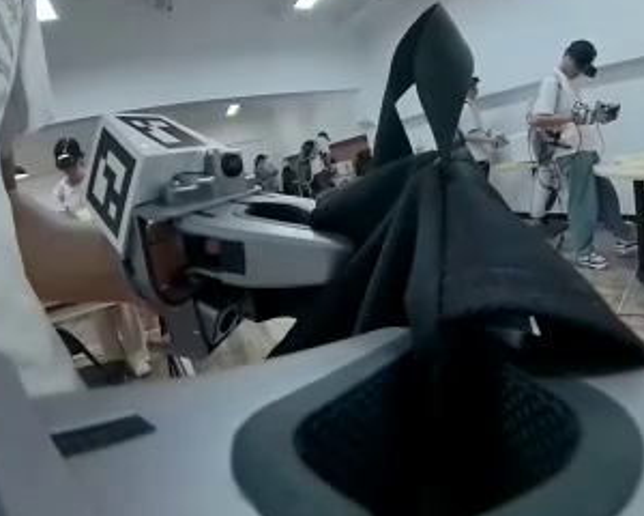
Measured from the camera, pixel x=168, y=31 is 3.75 m away.
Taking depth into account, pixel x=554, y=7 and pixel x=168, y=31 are 4.62 m apart.
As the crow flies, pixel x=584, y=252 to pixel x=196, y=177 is 2.40 m.
